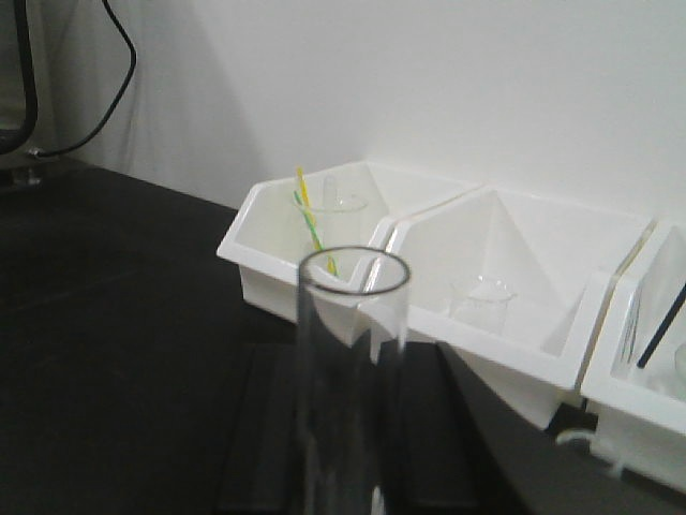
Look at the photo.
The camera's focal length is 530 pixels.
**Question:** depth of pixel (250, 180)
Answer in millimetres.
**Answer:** 777 mm

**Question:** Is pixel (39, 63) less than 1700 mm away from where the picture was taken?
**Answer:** yes

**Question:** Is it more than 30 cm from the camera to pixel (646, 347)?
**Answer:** yes

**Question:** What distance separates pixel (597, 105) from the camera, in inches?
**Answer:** 19.1 in

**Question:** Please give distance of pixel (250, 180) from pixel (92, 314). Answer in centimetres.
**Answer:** 33.0 cm

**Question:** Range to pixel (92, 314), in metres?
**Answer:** 0.506 m

